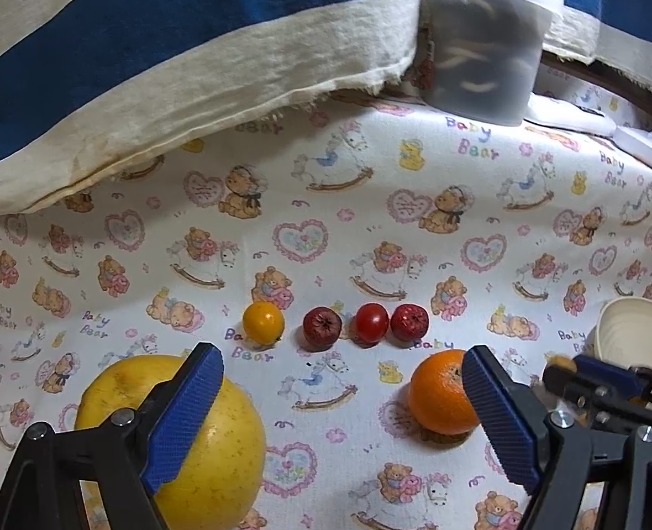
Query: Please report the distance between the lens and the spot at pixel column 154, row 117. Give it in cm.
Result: 14 centimeters.
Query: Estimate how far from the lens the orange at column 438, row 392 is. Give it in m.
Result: 0.16 meters.
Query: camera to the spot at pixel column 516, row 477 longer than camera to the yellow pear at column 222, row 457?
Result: No.
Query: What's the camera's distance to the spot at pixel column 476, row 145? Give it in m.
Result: 0.18 meters.
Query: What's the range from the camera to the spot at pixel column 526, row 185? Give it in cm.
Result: 19 centimeters.
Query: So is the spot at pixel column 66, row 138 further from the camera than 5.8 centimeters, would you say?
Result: Yes.
